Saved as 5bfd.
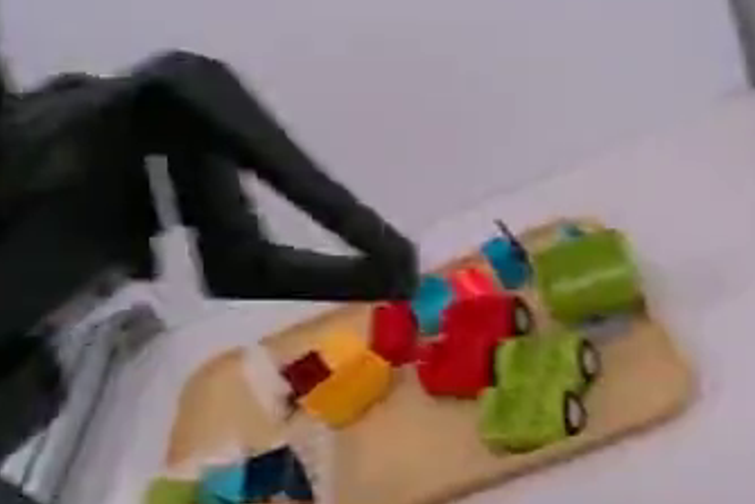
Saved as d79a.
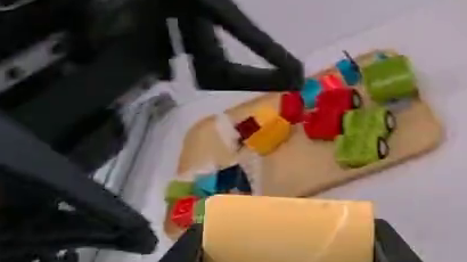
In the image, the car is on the right.
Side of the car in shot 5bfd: right.
